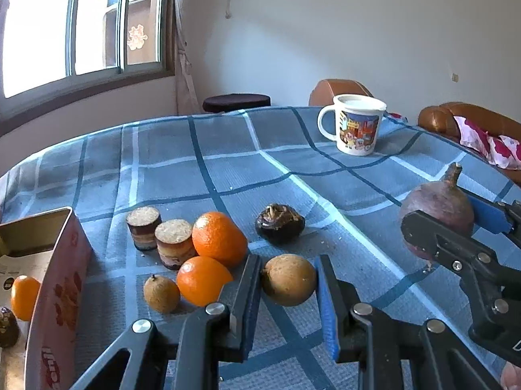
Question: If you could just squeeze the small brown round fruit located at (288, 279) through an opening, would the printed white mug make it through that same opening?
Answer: no

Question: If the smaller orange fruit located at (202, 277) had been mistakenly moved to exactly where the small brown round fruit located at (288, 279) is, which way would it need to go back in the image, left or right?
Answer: left

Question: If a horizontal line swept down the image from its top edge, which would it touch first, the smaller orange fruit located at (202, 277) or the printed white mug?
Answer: the printed white mug

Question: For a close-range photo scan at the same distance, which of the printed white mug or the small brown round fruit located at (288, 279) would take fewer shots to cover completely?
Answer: the small brown round fruit

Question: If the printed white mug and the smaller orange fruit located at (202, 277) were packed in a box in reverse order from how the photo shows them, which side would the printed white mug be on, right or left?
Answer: left

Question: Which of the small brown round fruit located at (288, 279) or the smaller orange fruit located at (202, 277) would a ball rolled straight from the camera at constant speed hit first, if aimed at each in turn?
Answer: the small brown round fruit

